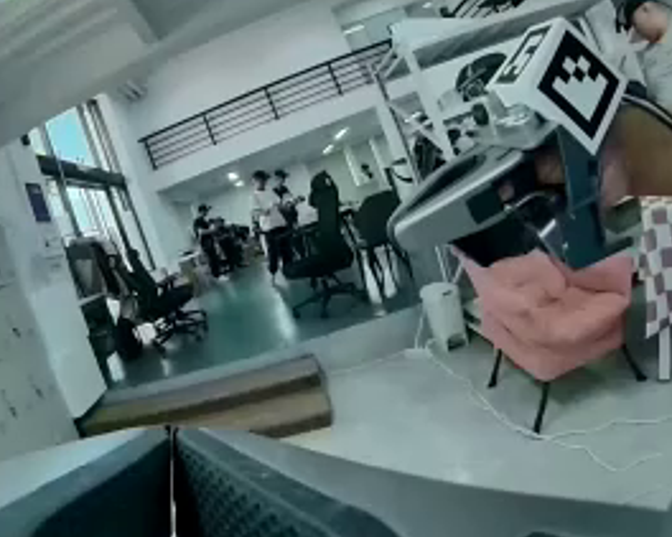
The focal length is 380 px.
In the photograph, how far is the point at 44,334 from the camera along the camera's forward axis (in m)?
2.34

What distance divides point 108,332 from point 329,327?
243.1cm

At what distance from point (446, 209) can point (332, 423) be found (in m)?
2.41

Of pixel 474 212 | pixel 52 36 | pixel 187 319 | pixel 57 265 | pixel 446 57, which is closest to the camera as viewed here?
pixel 474 212

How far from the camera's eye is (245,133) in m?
5.05

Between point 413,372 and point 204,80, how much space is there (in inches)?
176.23

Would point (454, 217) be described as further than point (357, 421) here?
No

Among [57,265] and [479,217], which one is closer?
[479,217]

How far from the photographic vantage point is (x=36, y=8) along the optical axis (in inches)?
62.76

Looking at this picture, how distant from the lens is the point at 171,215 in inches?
196.24

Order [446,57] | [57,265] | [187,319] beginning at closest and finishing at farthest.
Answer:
[446,57] < [57,265] < [187,319]

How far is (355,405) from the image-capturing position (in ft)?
8.57

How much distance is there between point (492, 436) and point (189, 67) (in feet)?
17.39

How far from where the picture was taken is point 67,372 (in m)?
2.48

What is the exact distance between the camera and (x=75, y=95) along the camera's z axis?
8.067 feet

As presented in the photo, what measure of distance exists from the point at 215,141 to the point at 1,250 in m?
3.43

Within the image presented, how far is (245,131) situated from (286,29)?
160.2cm

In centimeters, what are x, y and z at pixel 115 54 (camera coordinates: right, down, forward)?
(-159.8, -172.7, 239.9)

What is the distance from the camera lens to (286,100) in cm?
519.5

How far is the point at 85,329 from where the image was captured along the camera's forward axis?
2.90m

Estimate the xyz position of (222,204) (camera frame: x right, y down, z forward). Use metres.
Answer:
(-1.534, -0.897, 5.197)

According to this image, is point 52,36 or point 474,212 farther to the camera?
point 52,36

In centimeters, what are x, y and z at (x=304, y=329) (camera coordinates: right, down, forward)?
(-26.2, 53.7, 345.2)
